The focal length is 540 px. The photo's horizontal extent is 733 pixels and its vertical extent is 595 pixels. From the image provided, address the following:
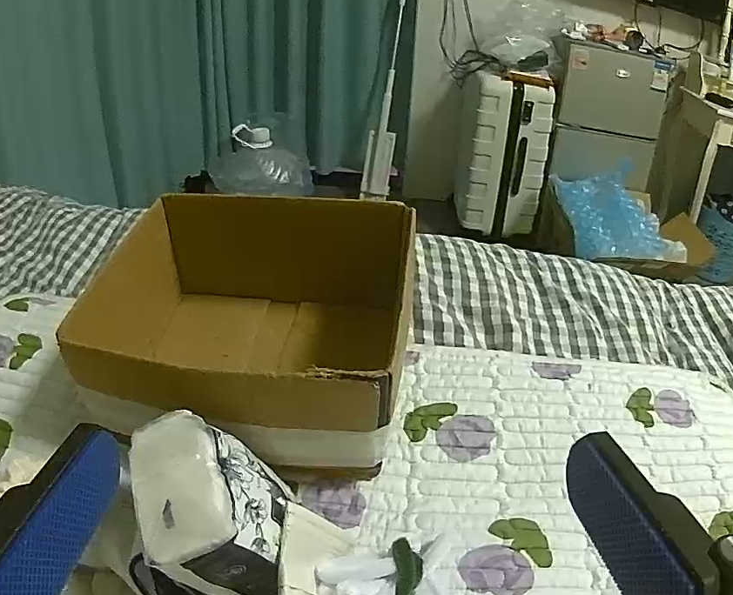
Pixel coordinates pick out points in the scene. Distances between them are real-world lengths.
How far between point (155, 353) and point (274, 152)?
4.426 ft

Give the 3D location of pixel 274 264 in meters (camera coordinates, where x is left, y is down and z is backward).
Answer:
(0.082, -0.029, -0.474)

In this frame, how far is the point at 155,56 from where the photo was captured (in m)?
1.729

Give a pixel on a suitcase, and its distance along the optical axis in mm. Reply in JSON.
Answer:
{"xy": [508, 153], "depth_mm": 1753}

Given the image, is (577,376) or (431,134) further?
(431,134)

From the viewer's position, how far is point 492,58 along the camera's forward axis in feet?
5.822

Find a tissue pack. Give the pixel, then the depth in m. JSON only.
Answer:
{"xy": [208, 501], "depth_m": 0.225}

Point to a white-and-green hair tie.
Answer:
(391, 575)

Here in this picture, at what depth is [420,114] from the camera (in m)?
2.140

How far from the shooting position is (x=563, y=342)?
493 mm

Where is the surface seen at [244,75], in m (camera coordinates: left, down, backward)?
(0.531, -0.971, -2.168)

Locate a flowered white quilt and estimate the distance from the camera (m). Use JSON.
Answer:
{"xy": [521, 475], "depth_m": 0.372}

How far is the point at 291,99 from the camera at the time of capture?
221.8 centimetres

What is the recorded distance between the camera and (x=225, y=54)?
6.877ft

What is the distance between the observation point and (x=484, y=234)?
197.0cm

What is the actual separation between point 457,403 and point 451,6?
1925 mm

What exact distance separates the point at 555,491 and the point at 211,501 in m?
0.254

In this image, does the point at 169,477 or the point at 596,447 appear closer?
the point at 596,447

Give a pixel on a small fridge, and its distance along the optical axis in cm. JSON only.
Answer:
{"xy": [608, 101], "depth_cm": 162.9}

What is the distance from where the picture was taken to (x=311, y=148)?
233.9 cm

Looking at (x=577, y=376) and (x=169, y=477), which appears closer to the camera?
(x=169, y=477)

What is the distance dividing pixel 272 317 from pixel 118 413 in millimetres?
181
